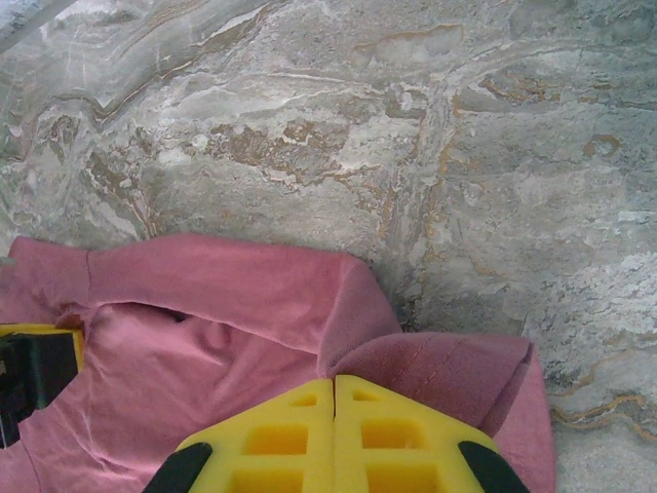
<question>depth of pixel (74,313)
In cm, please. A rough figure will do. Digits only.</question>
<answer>36</answer>
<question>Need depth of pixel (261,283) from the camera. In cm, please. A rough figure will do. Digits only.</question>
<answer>27</answer>
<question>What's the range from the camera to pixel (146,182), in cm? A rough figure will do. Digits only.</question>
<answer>34</answer>
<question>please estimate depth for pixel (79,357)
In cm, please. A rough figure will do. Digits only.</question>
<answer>34</answer>
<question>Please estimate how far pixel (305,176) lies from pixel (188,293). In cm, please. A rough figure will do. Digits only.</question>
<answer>12</answer>
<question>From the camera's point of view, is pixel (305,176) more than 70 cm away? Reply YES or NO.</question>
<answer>NO.</answer>
